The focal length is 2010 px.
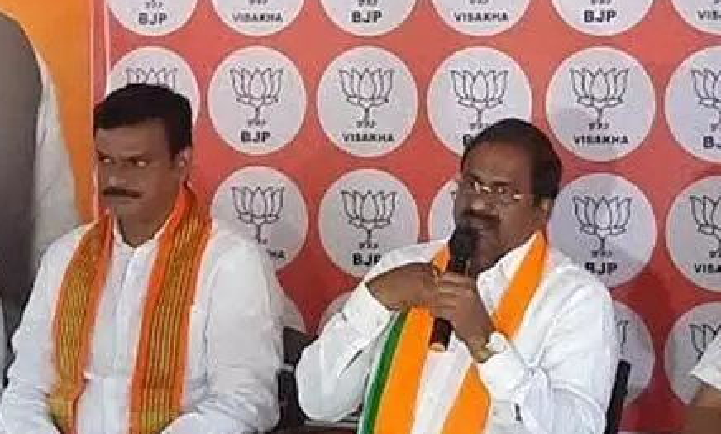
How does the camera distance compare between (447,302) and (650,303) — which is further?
(650,303)

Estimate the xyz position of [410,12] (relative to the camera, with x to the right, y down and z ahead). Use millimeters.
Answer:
(126, -509, 4995)

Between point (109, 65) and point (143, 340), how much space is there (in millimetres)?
979

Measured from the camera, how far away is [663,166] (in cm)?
479

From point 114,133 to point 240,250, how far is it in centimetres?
40

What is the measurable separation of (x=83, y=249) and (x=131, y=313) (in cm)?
23

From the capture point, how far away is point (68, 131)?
541cm

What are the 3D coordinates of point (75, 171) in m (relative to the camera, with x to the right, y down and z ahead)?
(-0.77, -0.12, 5.42)

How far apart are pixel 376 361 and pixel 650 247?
836mm

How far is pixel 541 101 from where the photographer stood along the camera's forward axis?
4.88m

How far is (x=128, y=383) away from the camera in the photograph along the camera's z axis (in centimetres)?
464

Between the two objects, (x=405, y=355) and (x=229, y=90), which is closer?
(x=405, y=355)

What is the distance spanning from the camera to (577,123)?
4857 mm

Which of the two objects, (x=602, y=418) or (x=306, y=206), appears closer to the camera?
(x=602, y=418)

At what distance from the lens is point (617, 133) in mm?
4826

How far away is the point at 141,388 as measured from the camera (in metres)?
4.61

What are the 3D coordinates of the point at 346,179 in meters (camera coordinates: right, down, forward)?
(-0.04, -0.09, 5.11)

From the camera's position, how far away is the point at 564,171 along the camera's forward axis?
4.88 metres

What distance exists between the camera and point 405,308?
4.29 metres

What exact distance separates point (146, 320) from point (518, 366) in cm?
103

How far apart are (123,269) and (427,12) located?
99cm
